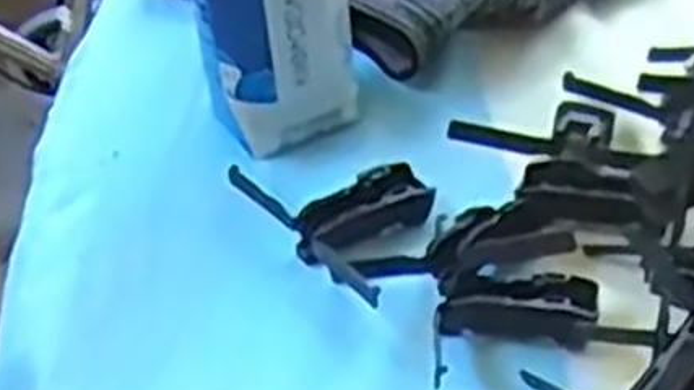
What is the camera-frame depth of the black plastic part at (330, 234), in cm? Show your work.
Edges: (236, 188), (434, 190)
Actual size parallel to the image plane ≈ 6.5 cm
Size in pixels = √((434 - 236)² + (190 - 188)²) = 198 px
Focal length ≈ 1260 px
Distance = focal length · actual size / size in pixels = 1260 · 6.5 / 198 = 41.4 cm
